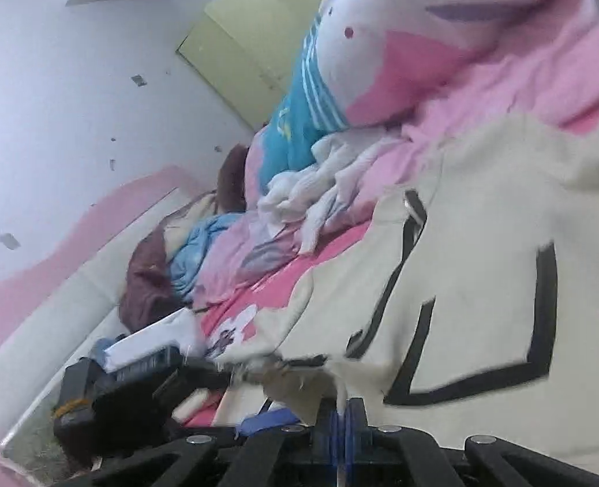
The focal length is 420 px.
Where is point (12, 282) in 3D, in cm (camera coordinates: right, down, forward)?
(-95.0, 9.1, 120.0)

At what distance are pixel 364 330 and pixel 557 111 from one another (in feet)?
1.208

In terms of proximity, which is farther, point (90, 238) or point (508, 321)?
point (90, 238)

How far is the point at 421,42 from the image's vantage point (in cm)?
66.7

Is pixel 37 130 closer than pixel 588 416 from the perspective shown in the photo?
No

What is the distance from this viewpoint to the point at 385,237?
572 millimetres

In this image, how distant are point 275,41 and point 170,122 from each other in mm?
713

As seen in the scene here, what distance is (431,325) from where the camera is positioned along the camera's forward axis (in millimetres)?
316

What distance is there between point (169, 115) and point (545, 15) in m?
1.893

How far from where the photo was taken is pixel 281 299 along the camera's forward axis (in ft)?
2.455

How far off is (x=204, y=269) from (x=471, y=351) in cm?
107.1

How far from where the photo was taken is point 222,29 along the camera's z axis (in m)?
2.255

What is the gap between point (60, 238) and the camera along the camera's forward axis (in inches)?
54.68

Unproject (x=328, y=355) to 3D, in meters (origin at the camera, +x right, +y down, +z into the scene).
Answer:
(0.028, 0.109, 0.413)

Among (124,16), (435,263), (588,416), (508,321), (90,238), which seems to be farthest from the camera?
(124,16)

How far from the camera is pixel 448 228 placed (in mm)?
440

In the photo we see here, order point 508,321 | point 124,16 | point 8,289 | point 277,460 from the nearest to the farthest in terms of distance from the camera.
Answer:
point 277,460 < point 508,321 < point 8,289 < point 124,16

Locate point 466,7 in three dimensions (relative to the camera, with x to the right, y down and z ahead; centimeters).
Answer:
(24.8, -38.4, 57.6)

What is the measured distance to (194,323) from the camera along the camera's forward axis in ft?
2.788

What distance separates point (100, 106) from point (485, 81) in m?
1.748

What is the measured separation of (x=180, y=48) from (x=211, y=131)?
26.64 inches

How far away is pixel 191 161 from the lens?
2061mm

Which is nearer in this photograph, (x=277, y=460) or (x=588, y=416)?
(x=277, y=460)
